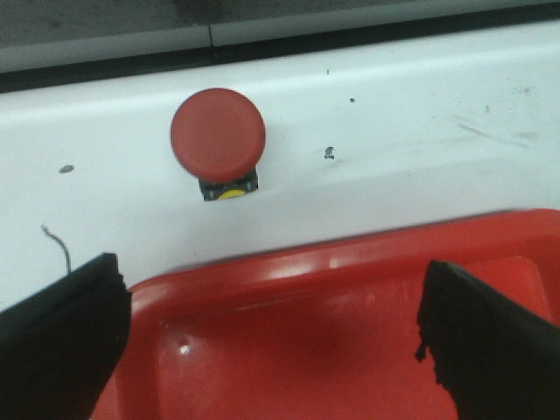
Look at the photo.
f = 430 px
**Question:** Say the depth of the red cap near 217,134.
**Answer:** 180 mm

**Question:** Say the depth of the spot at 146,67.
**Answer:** 258 mm

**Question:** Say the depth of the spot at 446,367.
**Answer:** 92 mm

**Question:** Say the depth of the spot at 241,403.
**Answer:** 226 mm

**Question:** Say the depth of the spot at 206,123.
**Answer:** 180 mm

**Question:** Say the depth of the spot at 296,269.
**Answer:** 210 mm

